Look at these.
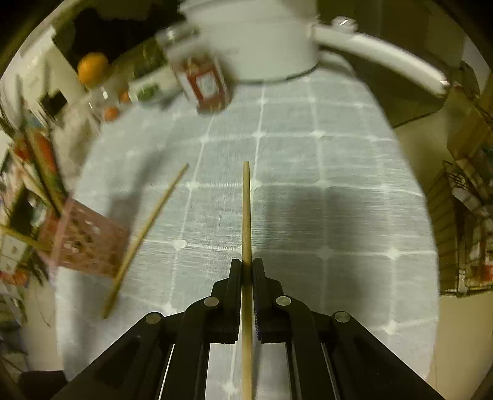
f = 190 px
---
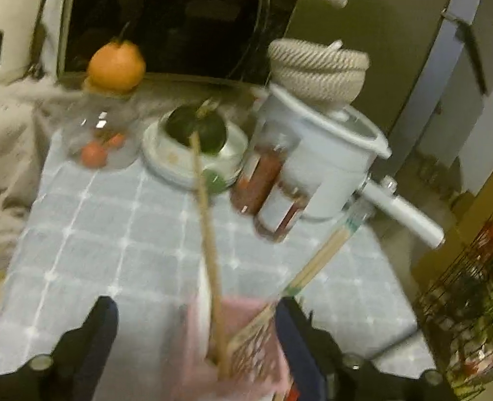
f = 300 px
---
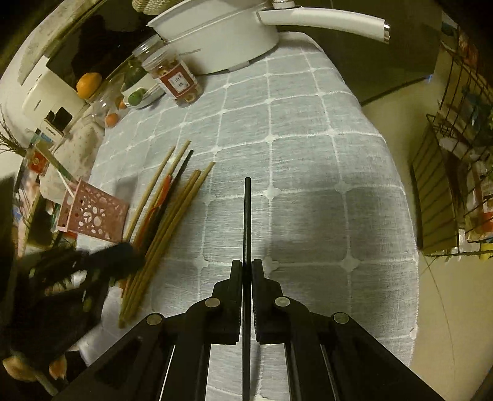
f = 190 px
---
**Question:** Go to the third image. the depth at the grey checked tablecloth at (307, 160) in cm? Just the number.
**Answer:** 18.5

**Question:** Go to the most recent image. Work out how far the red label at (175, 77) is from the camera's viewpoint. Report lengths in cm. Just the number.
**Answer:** 23.0

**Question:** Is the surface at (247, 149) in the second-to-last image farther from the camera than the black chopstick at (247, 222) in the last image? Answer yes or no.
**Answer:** yes

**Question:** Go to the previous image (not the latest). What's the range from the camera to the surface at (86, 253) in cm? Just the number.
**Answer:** 30.5

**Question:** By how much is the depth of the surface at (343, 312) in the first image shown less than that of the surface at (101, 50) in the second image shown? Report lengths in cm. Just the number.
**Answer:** 27.8

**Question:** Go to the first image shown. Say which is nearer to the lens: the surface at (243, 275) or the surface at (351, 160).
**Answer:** surface at (243, 275)

